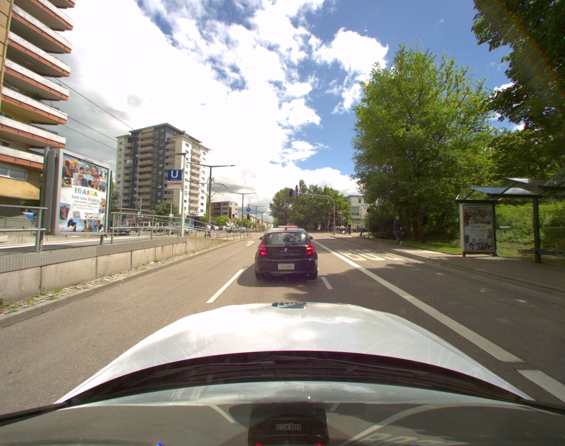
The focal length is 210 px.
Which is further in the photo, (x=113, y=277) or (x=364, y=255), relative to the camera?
(x=364, y=255)

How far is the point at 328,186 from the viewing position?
59677mm

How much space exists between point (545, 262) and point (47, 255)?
14.0m

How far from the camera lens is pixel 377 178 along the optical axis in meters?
13.7

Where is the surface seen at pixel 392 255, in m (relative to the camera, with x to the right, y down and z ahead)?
(5.15, 1.51, 9.90)

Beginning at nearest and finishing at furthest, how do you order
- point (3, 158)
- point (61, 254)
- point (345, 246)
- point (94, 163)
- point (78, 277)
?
point (61, 254) → point (78, 277) → point (94, 163) → point (345, 246) → point (3, 158)

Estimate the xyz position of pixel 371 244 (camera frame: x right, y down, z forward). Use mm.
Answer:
(6145, 1441, 14572)

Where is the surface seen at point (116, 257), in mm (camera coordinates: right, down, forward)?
(-4720, 973, 6191)

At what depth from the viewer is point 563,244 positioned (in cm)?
944

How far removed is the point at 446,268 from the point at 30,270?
10.6 meters

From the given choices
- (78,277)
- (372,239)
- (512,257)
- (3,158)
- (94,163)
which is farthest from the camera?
(3,158)

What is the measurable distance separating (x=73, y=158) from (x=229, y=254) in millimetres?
6914

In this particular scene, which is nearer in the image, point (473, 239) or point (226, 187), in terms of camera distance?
point (473, 239)

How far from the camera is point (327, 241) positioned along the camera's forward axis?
60.0ft

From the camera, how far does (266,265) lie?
17.9ft

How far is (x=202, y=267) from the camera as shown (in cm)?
760

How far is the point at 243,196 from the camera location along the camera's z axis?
53587 millimetres

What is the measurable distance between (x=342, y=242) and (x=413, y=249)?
6.40 metres

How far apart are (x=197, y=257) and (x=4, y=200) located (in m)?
26.5

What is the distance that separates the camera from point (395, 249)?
10.9 metres

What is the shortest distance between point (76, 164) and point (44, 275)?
98.7 inches

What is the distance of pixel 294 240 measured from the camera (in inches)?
253
